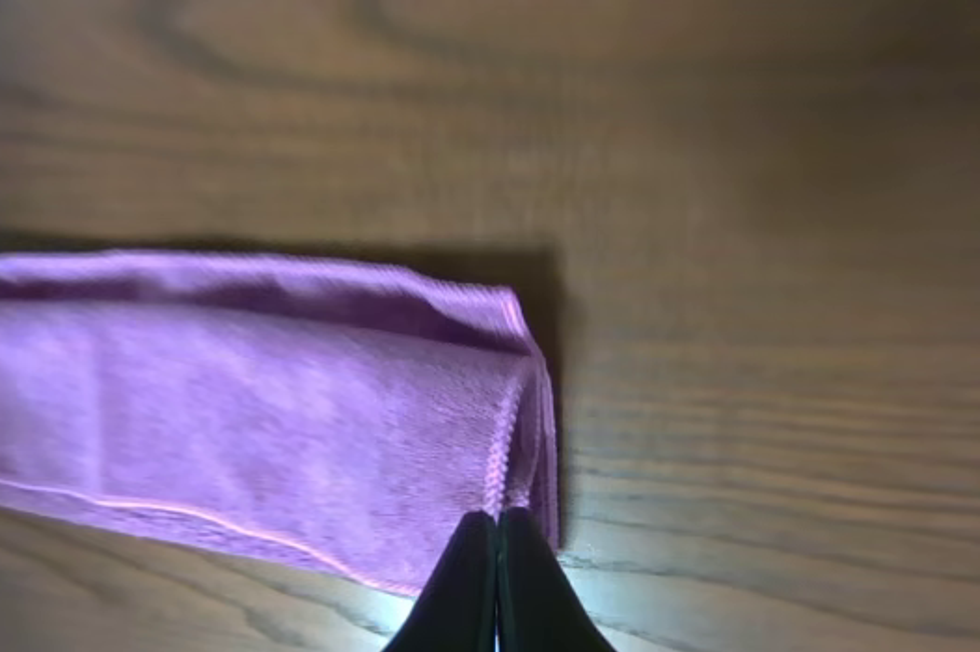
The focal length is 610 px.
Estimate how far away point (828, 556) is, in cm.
18.0
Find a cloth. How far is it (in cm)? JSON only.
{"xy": [276, 408], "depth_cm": 20.6}
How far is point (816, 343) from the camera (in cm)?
17.6
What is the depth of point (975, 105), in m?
0.16
